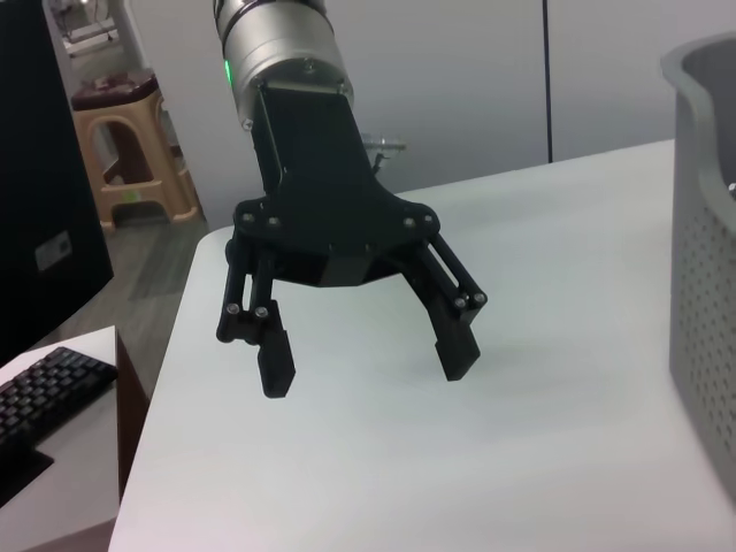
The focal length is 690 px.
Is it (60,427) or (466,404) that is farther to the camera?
(60,427)

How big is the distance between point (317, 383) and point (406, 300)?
0.109 meters

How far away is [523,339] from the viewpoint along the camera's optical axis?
0.497 meters

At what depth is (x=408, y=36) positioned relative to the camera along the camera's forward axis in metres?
0.698

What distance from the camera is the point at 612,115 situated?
759mm

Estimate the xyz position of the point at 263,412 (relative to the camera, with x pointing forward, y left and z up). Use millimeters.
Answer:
(482, 77, -91)

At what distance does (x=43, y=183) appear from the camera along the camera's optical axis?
2.551ft

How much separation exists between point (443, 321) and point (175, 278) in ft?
6.625

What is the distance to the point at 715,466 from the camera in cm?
37.1

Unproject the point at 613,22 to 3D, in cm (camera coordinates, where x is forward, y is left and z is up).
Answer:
(69.8, -23.7, 25.6)

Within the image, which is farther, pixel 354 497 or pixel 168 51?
pixel 168 51

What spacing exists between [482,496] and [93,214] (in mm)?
655

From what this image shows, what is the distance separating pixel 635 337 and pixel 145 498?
0.337 meters

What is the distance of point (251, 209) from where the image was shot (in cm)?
29.2

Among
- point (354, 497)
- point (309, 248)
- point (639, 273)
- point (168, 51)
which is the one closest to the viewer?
point (309, 248)

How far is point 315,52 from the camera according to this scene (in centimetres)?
34.4

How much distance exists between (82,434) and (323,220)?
644 mm

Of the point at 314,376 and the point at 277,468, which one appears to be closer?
the point at 277,468

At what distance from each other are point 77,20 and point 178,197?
1.700 m

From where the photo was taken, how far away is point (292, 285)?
61.2cm

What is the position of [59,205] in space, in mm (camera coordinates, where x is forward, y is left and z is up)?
(808, 362, 86)

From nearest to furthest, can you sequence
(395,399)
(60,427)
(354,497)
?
(354,497) < (395,399) < (60,427)

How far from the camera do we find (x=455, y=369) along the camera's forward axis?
0.309 meters
